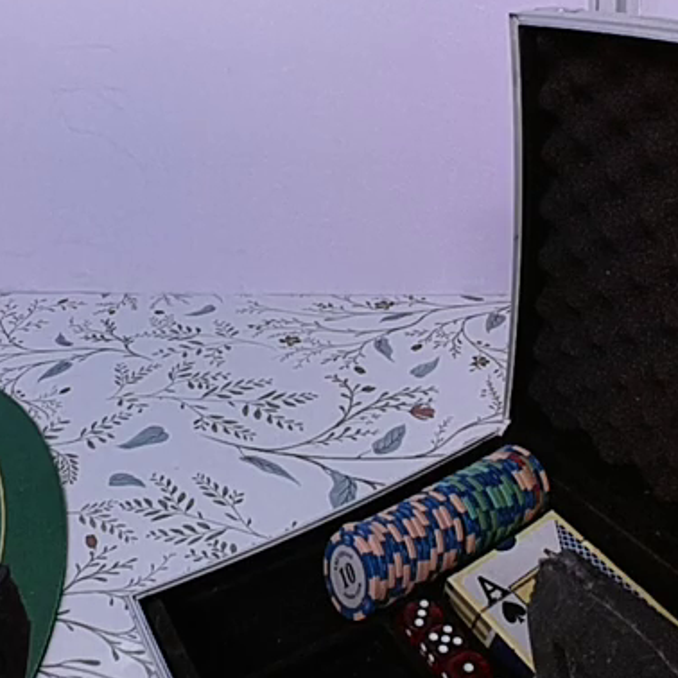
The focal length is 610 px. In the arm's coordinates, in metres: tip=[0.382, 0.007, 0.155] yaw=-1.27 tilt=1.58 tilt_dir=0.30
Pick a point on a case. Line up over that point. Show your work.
Case: at (675, 399)
Where the gripper would land: below the image
Error right in the image: about 0.153 m
Error up in the image: about 0.099 m
Image right, in the arm's axes = (cos(yaw), sin(yaw)) = (cos(-1.27), sin(-1.27)) = (0.296, -0.955)
Image up, in the arm's axes = (-sin(yaw), cos(yaw)) = (0.955, 0.296)
Move = error right * image right + error up * image up = 0.153 * (0.296, -0.955) + 0.099 * (0.955, 0.296) = (0.140, -0.117) m
Target = tip + move = (0.382, 0.007) + (0.140, -0.117) = (0.522, -0.110) m
Length of the move = sqrt(0.140^2 + (-0.117)^2) = 0.182 m
Lined up before moving (within 0.02 m)? 0.182 >= 0.02, so no
